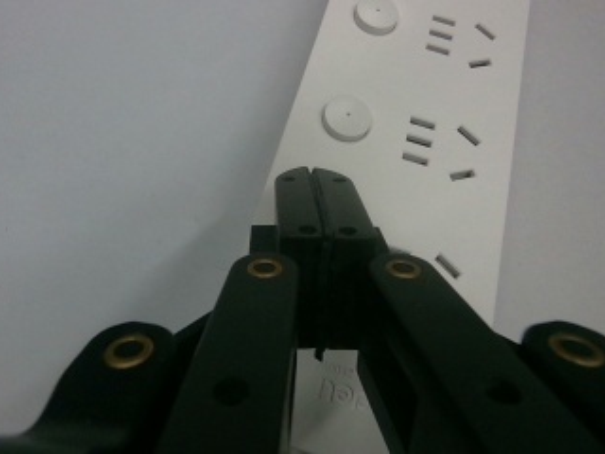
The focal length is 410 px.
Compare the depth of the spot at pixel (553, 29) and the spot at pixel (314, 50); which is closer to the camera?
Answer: the spot at pixel (314, 50)
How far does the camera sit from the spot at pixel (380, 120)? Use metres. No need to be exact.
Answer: roughly 0.13 meters
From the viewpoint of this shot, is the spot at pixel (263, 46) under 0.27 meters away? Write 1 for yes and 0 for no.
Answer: 1
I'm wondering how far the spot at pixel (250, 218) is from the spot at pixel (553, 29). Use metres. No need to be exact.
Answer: roughly 0.16 meters
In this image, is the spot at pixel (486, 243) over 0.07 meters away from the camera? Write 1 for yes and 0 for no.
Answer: 1
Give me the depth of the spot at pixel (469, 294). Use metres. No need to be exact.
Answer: roughly 0.10 meters
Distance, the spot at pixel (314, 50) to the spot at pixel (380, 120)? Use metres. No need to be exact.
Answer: roughly 0.03 meters
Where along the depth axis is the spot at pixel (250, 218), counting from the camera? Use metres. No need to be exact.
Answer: roughly 0.14 meters
